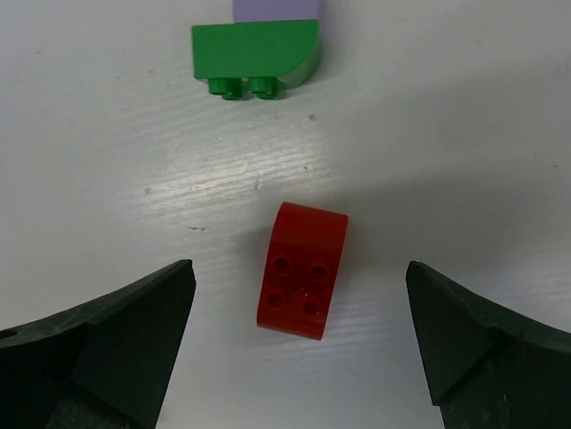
<question>How far must I push the gripper forward so the fingertips line up with the green lego near (x=272, y=56)? [centimetres]</question>
<answer>5.5 centimetres</answer>
<question>For the green lego near (x=272, y=56), what's the left/right correction for the gripper? [centimetres]</question>
<answer>left by 1.0 centimetres</answer>
